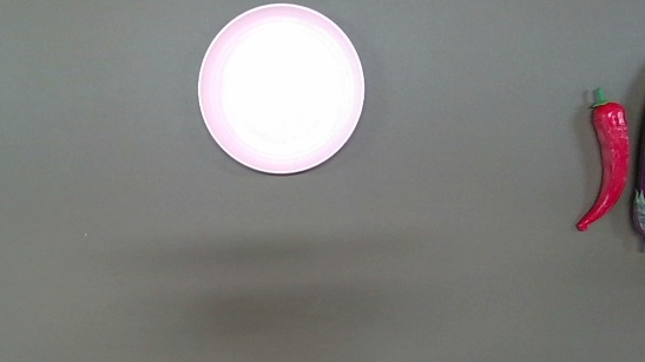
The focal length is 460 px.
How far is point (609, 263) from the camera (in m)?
0.59
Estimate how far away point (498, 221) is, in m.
0.58
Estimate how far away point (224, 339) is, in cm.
61.3
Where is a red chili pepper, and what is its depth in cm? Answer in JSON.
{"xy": [610, 117], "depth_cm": 54.2}
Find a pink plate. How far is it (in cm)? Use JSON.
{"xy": [282, 80], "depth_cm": 55.3}
